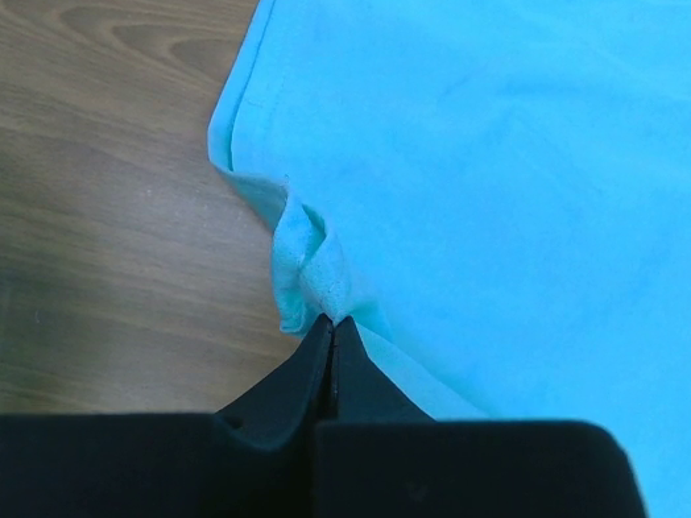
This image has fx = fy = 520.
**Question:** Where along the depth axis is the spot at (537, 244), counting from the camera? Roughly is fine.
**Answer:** Approx. 26 cm.

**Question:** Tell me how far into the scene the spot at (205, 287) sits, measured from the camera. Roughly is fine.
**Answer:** Approx. 24 cm.

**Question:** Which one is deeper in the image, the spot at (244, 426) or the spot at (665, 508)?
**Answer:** The spot at (665, 508).

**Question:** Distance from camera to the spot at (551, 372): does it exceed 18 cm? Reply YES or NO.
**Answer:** YES.

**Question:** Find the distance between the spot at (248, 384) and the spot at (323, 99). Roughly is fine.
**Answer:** Approx. 14 cm.

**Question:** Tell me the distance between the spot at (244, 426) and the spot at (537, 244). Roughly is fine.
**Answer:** Approx. 22 cm.

